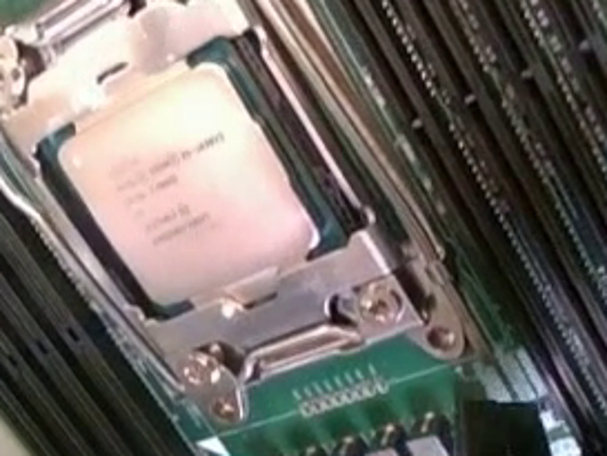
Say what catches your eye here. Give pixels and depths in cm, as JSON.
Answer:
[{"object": "silver metal retention bracket", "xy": [198, 201], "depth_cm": 16.6}]

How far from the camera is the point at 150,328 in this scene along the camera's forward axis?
0.614 ft

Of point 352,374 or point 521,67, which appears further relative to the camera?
point 352,374

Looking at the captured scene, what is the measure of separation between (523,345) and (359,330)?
32mm

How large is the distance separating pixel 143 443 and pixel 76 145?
7.6cm

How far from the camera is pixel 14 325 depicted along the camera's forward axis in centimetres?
20.7

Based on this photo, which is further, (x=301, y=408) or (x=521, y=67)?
(x=301, y=408)

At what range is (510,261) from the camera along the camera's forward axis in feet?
0.500

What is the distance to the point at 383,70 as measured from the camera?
14.5 centimetres

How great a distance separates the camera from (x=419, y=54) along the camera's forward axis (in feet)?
0.473

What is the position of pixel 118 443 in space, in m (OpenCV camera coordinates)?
(-0.042, 0.050, 0.213)

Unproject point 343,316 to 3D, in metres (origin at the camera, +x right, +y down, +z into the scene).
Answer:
(0.008, 0.017, 0.173)

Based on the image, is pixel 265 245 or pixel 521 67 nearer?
pixel 521 67

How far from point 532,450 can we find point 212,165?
0.075 metres

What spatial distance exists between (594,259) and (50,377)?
0.423 ft

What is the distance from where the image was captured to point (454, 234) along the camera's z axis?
0.156 m

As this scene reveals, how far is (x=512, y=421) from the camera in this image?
142mm

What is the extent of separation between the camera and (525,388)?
6.61 inches
